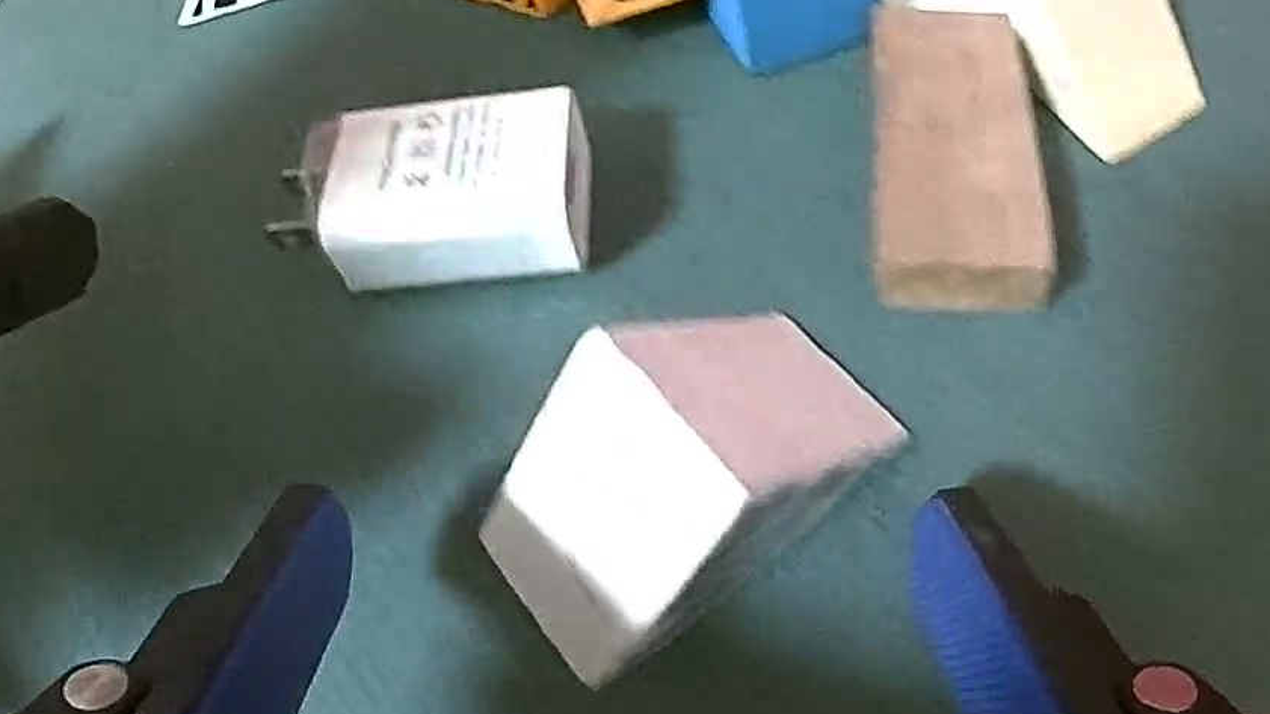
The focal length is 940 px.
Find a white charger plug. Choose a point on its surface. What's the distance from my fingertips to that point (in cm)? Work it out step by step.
Where the fingertips would meet: pixel (634, 506), depth ≈ 12.9 cm
White charger plug: pixel (459, 210), depth ≈ 14.6 cm
Forward = object depth - fingertip depth = 14.6 - 12.9 = 1.7 cm
Right of the fingertips ≈ -2.7 cm
Down from the fingertips ≈ -4.3 cm
Total distance = √(forward² + right² + down²) = √(1.7² + (-2.7)² + (-4.3)²) = 5.4 cm
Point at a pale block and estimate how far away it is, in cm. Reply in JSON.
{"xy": [1109, 44], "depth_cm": 15.1}
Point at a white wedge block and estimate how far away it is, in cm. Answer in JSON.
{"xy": [686, 497], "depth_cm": 10.6}
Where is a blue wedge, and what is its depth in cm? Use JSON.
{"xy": [799, 6], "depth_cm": 16.9}
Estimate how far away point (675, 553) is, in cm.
10.7
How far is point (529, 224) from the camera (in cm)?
14.6
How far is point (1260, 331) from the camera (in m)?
0.13
